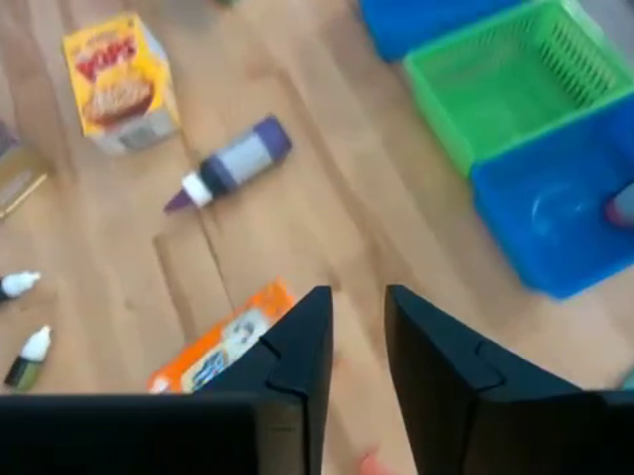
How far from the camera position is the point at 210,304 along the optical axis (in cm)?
35.1

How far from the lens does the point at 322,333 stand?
0.080 meters

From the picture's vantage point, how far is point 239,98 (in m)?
0.413

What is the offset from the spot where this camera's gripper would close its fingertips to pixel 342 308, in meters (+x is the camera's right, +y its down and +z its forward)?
(0.007, 0.038, 0.234)

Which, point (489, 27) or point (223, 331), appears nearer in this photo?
point (223, 331)

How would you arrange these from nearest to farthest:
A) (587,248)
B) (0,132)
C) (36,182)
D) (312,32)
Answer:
(587,248) → (0,132) → (36,182) → (312,32)

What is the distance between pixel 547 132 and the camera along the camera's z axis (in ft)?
1.029

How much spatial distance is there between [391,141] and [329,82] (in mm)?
87

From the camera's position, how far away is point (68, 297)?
361mm

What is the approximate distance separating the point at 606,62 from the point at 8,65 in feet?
1.849

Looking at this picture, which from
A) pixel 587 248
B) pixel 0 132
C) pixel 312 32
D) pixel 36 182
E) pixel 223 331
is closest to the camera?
pixel 223 331

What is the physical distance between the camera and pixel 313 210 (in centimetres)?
37.2

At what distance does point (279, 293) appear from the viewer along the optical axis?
308 mm

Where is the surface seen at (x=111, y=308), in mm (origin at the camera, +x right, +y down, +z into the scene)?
(-169, 58, 356)

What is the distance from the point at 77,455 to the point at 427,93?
0.348 meters

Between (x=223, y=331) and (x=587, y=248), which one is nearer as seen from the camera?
(x=223, y=331)

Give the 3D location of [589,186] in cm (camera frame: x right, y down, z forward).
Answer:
(23.1, -4.3, 35.6)

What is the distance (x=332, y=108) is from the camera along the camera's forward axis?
40.2 cm

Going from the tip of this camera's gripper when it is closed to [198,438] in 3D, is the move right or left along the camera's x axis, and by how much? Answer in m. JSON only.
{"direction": "left", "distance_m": 0.023}

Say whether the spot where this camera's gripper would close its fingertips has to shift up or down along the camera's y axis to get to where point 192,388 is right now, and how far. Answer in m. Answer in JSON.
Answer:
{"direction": "down", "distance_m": 0.086}

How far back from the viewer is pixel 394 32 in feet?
1.251

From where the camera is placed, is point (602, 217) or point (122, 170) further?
point (122, 170)

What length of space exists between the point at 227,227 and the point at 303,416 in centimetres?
32.2

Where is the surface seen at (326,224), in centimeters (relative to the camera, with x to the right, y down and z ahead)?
(0.8, -1.1, 36.6)

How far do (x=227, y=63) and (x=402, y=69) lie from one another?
17.1 cm

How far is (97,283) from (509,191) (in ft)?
1.169

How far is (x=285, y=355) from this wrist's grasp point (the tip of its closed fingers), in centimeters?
4.3
